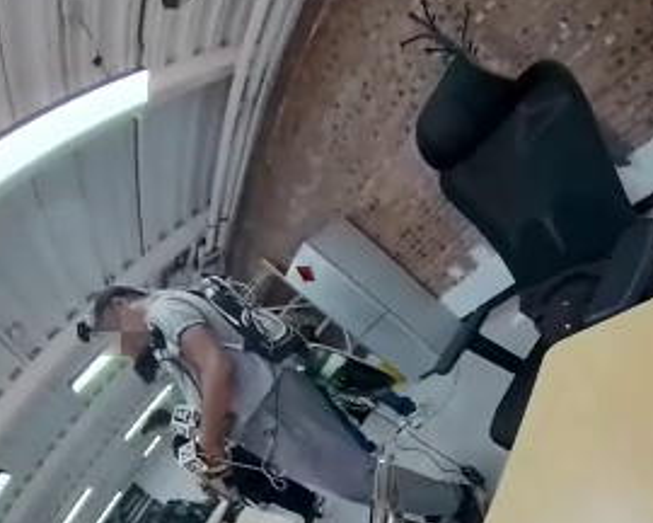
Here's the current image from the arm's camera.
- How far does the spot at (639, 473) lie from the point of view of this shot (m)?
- 0.18 metres
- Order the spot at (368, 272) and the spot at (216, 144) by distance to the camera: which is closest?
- the spot at (368, 272)
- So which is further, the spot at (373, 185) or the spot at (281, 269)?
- the spot at (281, 269)
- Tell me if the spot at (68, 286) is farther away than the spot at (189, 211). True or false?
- false
